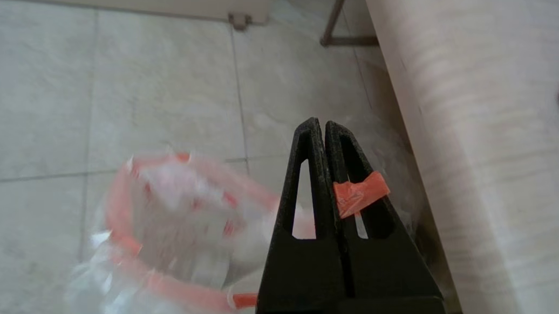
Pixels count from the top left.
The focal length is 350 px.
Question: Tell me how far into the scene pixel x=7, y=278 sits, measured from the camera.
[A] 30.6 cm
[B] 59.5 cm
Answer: B

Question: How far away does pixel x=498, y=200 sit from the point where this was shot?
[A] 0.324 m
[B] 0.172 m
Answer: A

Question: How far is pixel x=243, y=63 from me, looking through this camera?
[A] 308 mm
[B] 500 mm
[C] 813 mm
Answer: C

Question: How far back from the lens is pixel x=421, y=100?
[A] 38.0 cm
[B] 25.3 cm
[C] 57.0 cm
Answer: A

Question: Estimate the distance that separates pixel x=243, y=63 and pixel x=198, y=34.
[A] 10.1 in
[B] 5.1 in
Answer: B

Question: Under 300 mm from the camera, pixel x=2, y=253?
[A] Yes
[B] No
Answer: B

